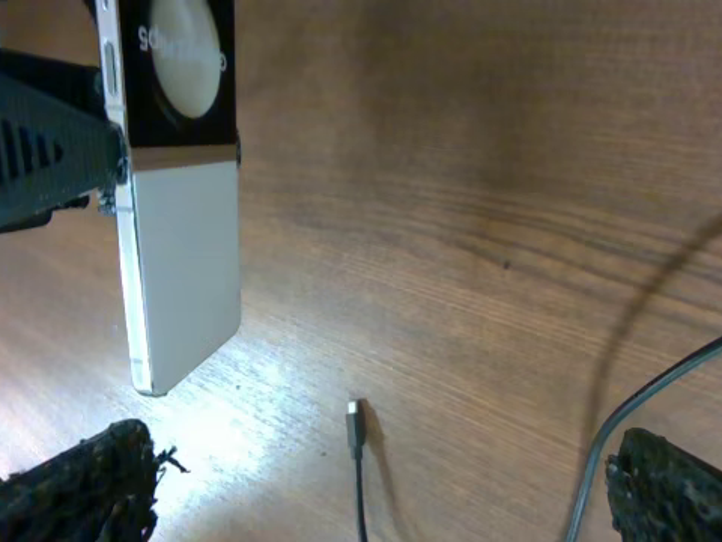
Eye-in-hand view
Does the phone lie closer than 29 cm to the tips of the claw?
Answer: yes
